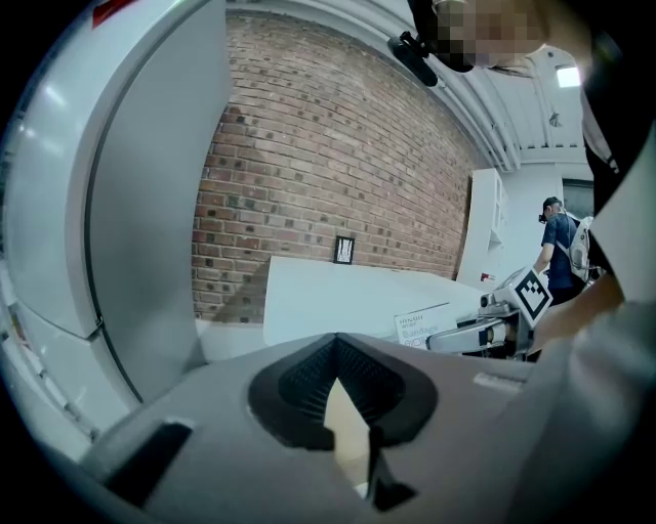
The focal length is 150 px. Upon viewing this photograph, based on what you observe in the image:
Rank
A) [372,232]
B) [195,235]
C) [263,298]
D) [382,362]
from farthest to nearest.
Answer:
[372,232], [263,298], [195,235], [382,362]

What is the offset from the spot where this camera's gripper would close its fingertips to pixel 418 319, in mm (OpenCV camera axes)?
(113, 34, 85)

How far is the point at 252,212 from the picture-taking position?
2.155 feet

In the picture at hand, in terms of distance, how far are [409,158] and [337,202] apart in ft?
2.228

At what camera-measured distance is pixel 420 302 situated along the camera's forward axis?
1.506 feet

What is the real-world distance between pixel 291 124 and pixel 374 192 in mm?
596

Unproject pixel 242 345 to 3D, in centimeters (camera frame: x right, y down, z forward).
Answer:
(-52.0, 50.1, 74.5)

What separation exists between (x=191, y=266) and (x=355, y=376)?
80.1 cm

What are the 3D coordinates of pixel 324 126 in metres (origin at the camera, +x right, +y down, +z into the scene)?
(-0.048, -0.710, 0.684)

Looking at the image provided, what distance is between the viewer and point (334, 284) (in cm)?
50.3

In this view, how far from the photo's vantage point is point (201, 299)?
24.68 inches

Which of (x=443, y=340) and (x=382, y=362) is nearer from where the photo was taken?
(x=382, y=362)

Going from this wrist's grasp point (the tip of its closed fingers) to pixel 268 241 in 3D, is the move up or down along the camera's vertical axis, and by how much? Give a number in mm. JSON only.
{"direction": "up", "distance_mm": 136}

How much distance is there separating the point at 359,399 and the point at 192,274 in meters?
0.867

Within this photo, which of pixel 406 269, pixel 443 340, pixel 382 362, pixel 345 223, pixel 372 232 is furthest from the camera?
pixel 406 269

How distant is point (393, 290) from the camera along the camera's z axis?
0.555m

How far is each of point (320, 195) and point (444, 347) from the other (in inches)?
30.47

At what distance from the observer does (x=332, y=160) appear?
744 millimetres

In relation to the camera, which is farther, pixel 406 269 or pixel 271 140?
pixel 406 269

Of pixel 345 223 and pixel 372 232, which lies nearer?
pixel 345 223

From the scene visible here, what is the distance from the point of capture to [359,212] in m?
0.867

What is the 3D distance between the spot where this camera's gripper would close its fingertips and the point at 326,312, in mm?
204

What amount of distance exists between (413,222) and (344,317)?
1019 millimetres

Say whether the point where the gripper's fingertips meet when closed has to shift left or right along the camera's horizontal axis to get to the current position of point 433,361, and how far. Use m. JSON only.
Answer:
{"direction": "right", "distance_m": 0.037}

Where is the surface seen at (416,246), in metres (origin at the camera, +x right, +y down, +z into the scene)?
(0.642, -0.093, 1.112)

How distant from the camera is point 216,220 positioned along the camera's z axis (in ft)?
1.968

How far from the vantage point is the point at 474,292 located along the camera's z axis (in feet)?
2.426
